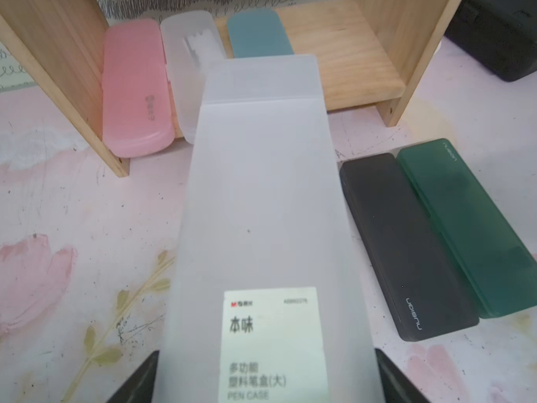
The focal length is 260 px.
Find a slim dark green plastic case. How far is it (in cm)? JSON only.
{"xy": [509, 281], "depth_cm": 25.8}
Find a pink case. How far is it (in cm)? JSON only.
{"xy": [136, 120], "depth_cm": 28.9}
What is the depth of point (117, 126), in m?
0.288
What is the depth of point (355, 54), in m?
0.354
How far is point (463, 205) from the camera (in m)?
0.296
